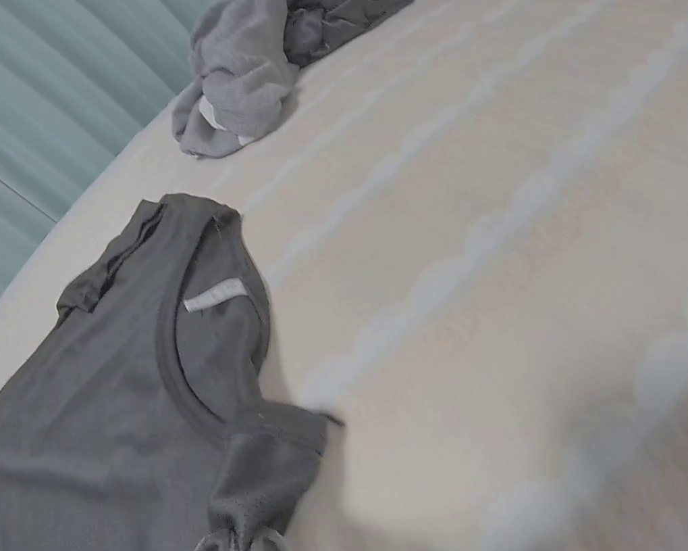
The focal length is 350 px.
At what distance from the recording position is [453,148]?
181 mm

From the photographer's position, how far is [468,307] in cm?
12.4

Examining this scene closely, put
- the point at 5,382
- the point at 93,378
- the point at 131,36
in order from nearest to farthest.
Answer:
the point at 93,378 < the point at 5,382 < the point at 131,36

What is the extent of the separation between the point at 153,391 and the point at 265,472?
0.105 metres

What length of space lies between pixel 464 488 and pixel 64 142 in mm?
1682

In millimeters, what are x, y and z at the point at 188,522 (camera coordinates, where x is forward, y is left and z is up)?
(104, 56, -95)

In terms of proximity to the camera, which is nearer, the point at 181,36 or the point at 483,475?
the point at 483,475

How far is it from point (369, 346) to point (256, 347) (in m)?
0.051

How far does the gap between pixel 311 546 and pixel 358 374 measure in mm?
60

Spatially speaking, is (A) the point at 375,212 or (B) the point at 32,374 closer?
(A) the point at 375,212

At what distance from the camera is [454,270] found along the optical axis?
0.446 ft

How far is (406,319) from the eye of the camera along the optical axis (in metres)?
0.131

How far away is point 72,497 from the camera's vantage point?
13.4cm

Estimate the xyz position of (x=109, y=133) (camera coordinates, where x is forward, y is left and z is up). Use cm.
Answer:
(122.0, 91.2, 64.3)

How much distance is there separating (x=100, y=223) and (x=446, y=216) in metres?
0.548

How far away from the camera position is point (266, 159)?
27.9 cm

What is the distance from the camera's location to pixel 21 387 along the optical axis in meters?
0.261

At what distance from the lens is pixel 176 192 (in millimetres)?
349

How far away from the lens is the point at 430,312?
129 millimetres

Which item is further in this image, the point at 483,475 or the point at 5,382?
the point at 5,382

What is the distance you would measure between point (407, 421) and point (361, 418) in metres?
0.016

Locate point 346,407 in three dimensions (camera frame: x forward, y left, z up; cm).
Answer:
(11.8, -0.2, -4.5)

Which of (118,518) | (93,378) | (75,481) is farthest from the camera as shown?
(93,378)
